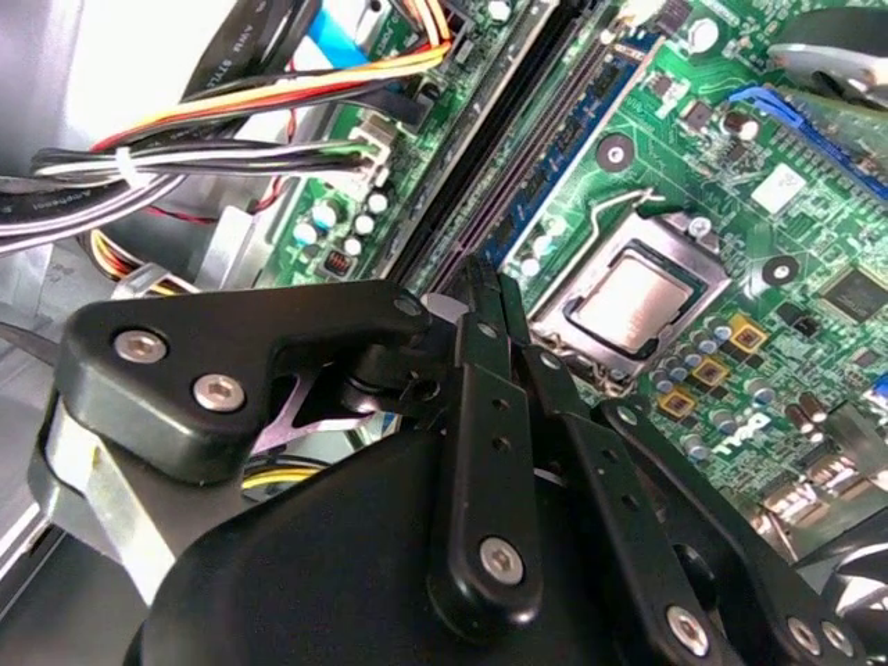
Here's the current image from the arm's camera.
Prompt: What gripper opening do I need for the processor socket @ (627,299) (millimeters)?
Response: 58 millimeters or so.

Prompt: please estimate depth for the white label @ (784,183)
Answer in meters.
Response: I'd say 0.175 meters.

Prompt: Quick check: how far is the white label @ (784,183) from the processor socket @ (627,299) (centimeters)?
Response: Roughly 6.0 centimeters in a straight line.

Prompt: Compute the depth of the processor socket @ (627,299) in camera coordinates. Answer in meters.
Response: 0.193 meters from the camera.

